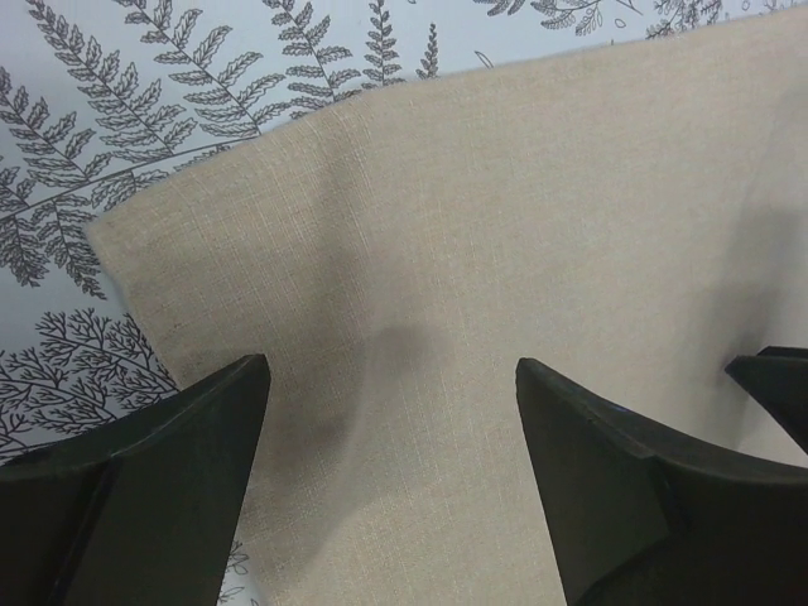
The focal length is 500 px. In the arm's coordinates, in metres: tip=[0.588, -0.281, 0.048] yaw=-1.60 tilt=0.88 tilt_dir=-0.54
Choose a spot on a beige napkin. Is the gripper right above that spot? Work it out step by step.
Beige napkin: at (590, 213)
Spot straight below the gripper: (356, 352)
Offset right in the picture: about 0.109 m
Offset up in the picture: about 0.049 m
Picture right, in the arm's axes = (cos(yaw), sin(yaw)) = (cos(-1.60), sin(-1.60)) = (-0.029, -1.000)
Picture up, in the arm's axes = (-sin(yaw), cos(yaw)) = (1.000, -0.029)
Move = offset right * picture right + offset up * picture up = 0.109 * (-0.029, -1.000) + 0.049 * (1.000, -0.029) = (0.046, -0.110) m
Goal = tip + move = (0.588, -0.281) + (0.046, -0.110) = (0.634, -0.391) m
Length of the move = sqrt(0.046^2 + (-0.110)^2) = 0.119 m
Lined up (within 0.02 m)? 0.119 >= 0.02, so no
